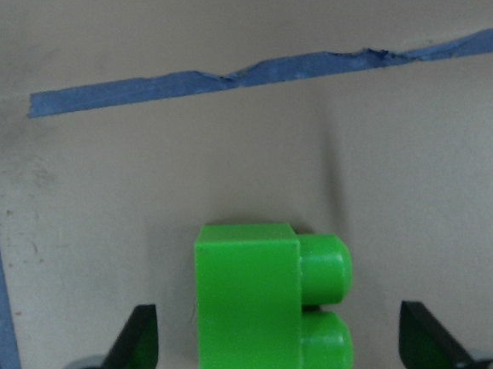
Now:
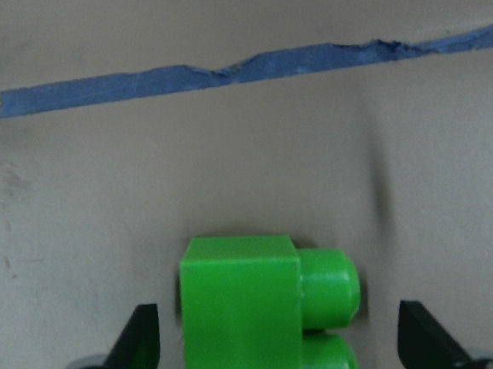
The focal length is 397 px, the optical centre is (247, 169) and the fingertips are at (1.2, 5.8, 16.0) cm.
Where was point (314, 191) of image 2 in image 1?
[311, 183]
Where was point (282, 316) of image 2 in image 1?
[283, 292]
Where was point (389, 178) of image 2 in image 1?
[378, 172]
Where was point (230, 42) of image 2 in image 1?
[236, 50]
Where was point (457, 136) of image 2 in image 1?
[440, 135]
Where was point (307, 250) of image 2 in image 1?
[305, 235]
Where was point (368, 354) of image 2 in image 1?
[362, 332]
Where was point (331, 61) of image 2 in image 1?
[327, 68]
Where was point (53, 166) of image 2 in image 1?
[78, 162]
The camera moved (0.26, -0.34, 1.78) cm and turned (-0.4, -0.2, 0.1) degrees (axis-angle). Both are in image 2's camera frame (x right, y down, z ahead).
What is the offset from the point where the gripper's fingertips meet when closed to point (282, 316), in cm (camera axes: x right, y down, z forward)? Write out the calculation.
Same point in image 1: (283, 292)
Lens distortion: small
With the camera's turn undone = (283, 292) rotated by (0.4, 0.2, -0.1) degrees = (285, 289)
Shift in y = 289 − 316 = -27 px
Pixels from centre = 289 − 169 = 120 px
Depth = (focal length × move down − pixels from centre × move ahead) ÷ shift = (397 × (-0.34) − 120 × 1.78) ÷ (-27) = (-134.98 − 213.6) ÷ (-27) = -348.58 ÷ (-27) = 12.9 cm
Right of the camera = (x − centre x) × depth ÷ focal length = (282 − 247) × 12.9 ÷ 397 = 1.1 cm
Down from the camera = (y − centre y) × depth ÷ focal length = (316 − 169) × 12.9 ÷ 397 = 4.8 cm
From the fingertips = (right, down, depth) − fingertips = (1.1, 4.8, 12.9) − (1.2, 5.8, 16.0) = (-0.1, -1.0, -3.1) cm
If I closed now, would that point be between the fingertips? maybe
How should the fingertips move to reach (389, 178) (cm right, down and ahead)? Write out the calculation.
Same point in image 1: (378, 172)
Lens distortion: small
With the camera's turn undone = (378, 172) rotated by (0.4, 0.2, -0.1) degrees = (380, 169)
Shift in x = 380 − 389 = -9 px, too small to triangulate
Depth by eye ≈ 15.5 cm
Right of the camera = (x − centre x) × depth ÷ focal length = (389 − 247) × 15.5 ÷ 397 = 5.5 cm
Down from the camera = (y − centre y) × depth ÷ focal length = (178 − 169) × 15.5 ÷ 397 = 0.4 cm
From the fingertips = (right, down, depth) − fingertips = (5.5, 0.4, 15.5) − (1.2, 5.8, 16.0) = (4.3, -5.4, -0.5) cm
If I closed now, would that point be between the fingertips? no
